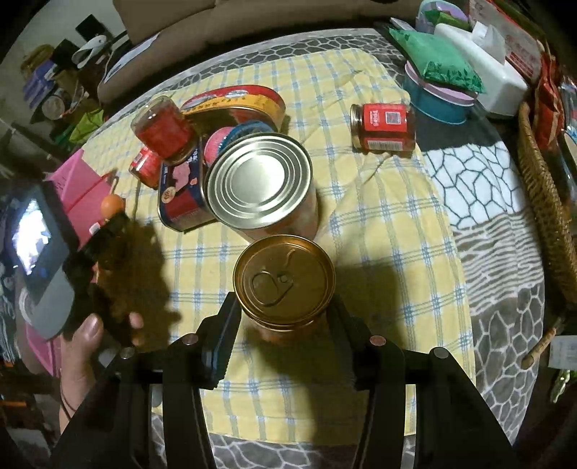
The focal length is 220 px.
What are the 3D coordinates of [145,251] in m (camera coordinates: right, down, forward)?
(-0.169, 0.014, 0.234)

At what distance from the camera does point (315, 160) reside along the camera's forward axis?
8.53 inches

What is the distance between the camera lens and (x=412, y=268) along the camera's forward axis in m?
0.170

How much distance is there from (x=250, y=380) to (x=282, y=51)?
492mm

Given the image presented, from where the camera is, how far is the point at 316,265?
106mm

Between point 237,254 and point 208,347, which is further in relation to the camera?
point 237,254

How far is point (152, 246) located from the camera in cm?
23.4

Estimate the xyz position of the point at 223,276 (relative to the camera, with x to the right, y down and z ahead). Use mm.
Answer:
(-58, 35, 205)

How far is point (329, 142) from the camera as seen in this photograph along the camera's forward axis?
22.0 centimetres

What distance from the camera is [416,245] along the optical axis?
17.4cm

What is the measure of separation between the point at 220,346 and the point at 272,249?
5.5 centimetres

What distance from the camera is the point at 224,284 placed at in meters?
0.203

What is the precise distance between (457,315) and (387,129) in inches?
7.06

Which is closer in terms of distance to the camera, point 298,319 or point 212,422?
point 298,319

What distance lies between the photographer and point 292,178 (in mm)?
133

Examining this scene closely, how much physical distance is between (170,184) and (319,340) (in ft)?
0.662

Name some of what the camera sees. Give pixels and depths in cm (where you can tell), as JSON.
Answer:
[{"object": "large silver-topped can", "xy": [258, 180], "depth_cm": 13.8}, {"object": "luncheon-meat tin", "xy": [180, 202], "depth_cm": 18.6}, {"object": "gold-lidded can", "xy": [285, 278], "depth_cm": 10.4}, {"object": "wicker basket", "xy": [545, 202]}, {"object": "red jar", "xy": [162, 128], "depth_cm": 15.8}]

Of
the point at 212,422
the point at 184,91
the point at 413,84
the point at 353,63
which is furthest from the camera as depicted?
the point at 184,91
